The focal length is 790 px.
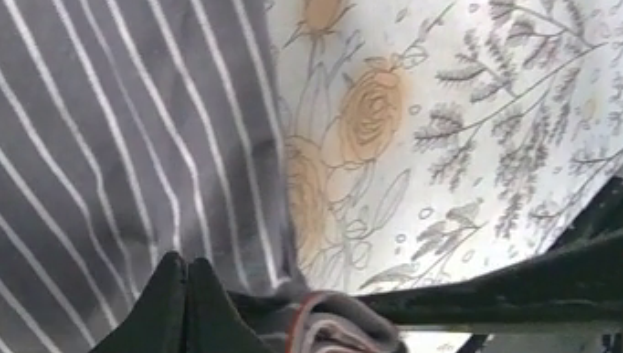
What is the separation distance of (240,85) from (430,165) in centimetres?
10.2

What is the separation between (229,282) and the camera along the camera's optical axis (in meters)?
0.171

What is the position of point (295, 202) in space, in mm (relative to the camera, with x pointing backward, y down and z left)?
(-206, 7, 5)

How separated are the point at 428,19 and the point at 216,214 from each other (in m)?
0.098

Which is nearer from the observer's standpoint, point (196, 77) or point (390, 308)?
point (196, 77)

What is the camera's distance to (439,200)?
25.9 centimetres

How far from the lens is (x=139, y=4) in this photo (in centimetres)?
14.6

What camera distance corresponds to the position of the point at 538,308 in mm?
163

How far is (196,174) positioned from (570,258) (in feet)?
0.249

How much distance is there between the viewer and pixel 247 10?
160 millimetres

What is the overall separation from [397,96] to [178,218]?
0.294 ft

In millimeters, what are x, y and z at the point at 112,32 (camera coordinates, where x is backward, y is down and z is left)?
(-143, -27, 38)

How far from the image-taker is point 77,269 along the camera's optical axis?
14.8cm

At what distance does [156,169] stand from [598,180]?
0.814 feet

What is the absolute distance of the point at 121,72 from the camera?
0.479ft

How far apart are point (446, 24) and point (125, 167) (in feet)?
0.402

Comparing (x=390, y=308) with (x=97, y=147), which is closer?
(x=97, y=147)

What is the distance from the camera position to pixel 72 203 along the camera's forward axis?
14.4 cm

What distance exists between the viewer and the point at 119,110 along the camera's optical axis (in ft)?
0.481

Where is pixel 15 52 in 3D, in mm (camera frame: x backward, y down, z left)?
(-129, -21, 51)
